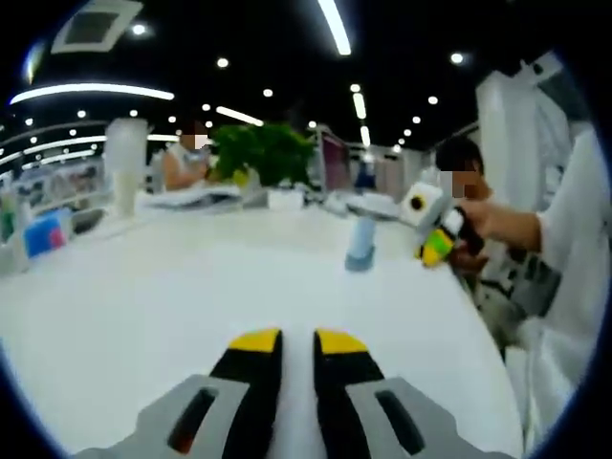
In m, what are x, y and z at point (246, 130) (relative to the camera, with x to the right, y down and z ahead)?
(-0.161, -0.299, 0.500)

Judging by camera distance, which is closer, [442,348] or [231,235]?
[442,348]

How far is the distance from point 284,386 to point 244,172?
556 mm

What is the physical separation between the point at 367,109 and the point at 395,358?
5.188 m

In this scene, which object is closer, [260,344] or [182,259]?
[260,344]

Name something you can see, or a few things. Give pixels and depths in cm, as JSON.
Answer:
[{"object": "white table", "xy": [191, 288], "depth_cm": 16.1}]

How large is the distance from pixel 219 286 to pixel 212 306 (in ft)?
0.101

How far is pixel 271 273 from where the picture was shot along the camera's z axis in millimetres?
205

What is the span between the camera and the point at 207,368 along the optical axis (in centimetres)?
8.7

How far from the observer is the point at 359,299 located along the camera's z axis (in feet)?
0.547

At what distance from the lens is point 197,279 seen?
17.6 cm

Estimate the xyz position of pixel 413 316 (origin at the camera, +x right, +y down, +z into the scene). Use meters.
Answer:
(0.089, 0.065, 0.141)

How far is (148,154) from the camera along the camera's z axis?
3.549 meters

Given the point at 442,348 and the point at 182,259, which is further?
the point at 182,259

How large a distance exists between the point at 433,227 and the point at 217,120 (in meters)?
5.618

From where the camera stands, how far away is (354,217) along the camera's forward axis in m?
0.514

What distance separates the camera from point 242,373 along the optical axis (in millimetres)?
65

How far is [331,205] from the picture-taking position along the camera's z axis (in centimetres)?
54.6
